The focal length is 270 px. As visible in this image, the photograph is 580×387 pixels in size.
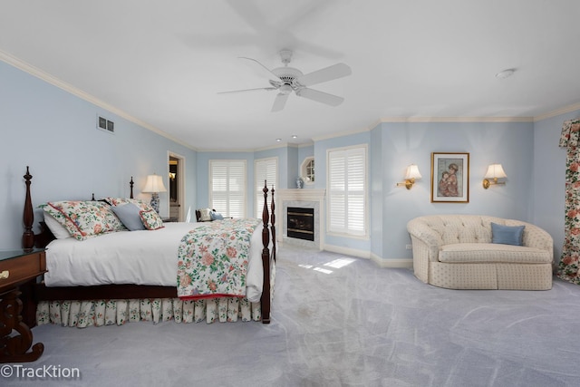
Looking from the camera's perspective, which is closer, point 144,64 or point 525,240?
point 144,64

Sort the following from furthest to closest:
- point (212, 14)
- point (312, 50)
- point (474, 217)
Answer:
point (474, 217) → point (312, 50) → point (212, 14)

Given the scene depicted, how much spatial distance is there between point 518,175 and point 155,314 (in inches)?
217

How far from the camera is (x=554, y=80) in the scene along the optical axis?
9.65 ft

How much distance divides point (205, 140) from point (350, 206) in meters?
3.49

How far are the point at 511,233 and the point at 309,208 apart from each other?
3501 millimetres

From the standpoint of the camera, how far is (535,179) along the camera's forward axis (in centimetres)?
438

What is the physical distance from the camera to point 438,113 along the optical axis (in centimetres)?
419

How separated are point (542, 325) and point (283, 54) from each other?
11.2 ft

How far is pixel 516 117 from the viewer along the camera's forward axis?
14.3 ft

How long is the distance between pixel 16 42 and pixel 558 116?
6.43m

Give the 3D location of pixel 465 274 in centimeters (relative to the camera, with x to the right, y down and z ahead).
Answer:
(225, 104, 348)

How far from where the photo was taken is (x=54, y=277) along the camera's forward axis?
2.38 m

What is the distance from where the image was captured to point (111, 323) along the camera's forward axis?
257 centimetres

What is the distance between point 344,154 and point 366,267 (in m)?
2.24

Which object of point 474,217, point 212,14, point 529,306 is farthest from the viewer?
point 474,217

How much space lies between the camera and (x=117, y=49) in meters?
2.27

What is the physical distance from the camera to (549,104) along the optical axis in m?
3.75

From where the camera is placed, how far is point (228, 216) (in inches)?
286

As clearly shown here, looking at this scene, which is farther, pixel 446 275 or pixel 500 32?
pixel 446 275

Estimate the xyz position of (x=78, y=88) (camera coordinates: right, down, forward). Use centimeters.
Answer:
(-243, -121, 311)

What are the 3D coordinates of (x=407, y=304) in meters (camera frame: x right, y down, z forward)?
(1.29, 1.23, 2.98)

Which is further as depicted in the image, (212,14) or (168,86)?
(168,86)
